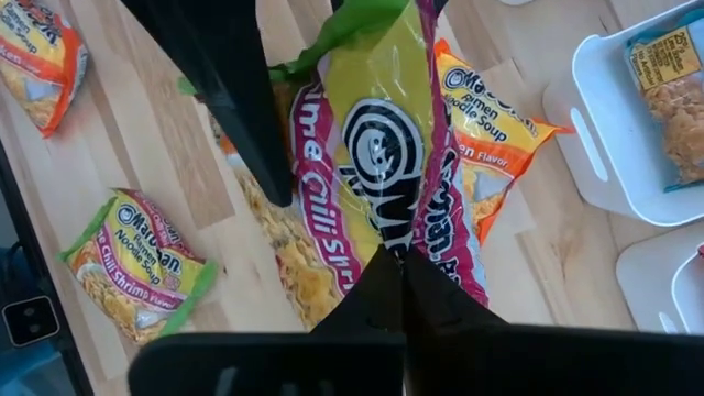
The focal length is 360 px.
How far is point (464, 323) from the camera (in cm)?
6.2
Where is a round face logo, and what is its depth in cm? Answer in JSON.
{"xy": [382, 135], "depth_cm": 9.0}
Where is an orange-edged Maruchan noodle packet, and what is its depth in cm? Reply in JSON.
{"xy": [499, 138], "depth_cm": 27.9}
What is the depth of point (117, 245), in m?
0.34
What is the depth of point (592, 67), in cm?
30.0
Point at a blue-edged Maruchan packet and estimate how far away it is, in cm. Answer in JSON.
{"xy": [666, 50], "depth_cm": 26.6}
